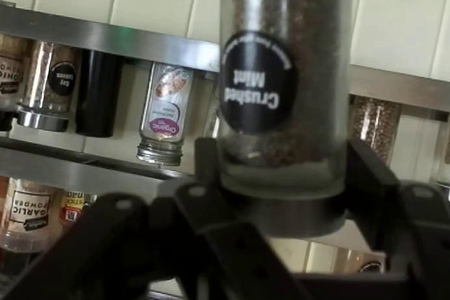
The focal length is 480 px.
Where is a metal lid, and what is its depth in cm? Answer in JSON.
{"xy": [47, 122], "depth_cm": 42.6}
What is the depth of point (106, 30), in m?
0.417
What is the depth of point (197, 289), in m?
0.109
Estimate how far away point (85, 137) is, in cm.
48.6
